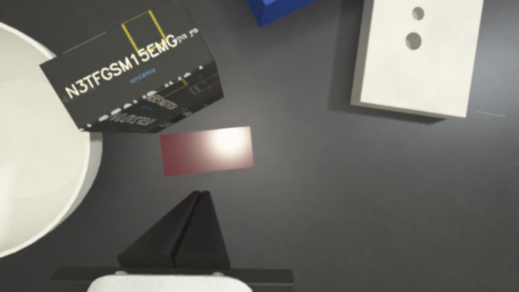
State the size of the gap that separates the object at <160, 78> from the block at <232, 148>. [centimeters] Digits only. 0.7
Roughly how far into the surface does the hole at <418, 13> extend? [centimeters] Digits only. 0.7
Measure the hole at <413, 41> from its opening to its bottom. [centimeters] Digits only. 1.2
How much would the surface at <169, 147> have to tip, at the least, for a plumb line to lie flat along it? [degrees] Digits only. 90
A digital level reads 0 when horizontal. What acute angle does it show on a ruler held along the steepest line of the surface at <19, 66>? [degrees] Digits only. 47
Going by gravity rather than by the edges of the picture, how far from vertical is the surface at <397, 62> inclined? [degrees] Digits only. 90
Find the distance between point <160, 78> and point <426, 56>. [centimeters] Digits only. 19.6
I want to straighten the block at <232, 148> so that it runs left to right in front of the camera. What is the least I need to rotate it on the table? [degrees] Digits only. 6
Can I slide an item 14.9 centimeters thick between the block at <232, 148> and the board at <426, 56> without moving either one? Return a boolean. false
